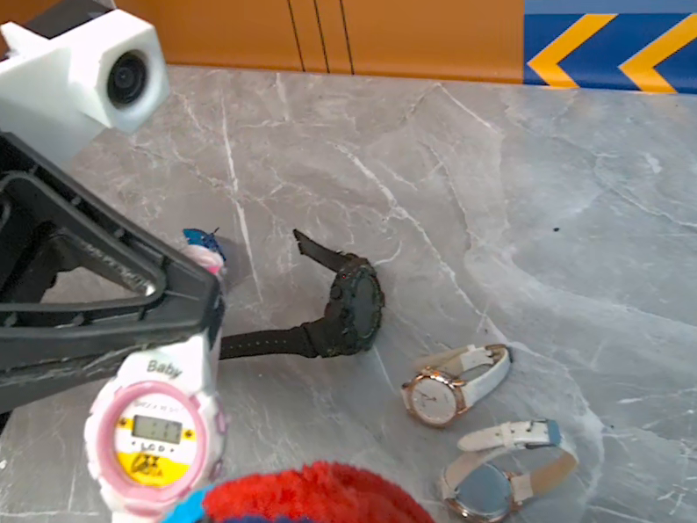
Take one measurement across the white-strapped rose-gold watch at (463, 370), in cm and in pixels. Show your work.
Physical size ≈ 6.9 cm
Endpoints: (409, 413), (498, 344)
Size in the image = √((498 - 409)² + (413 - 344)²) = 113 px
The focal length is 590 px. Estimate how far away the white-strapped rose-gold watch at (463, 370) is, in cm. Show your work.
Distance = focal length × physical size / size in the image = 590 × 6.9 / 113 = 36.0 cm
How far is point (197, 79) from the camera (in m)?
0.792
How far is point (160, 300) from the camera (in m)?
0.147
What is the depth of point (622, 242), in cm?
40.7
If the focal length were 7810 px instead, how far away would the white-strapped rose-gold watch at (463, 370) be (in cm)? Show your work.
Distance = focal length × physical size / size in the image = 7810 × 6.9 / 113 = 476.9 cm
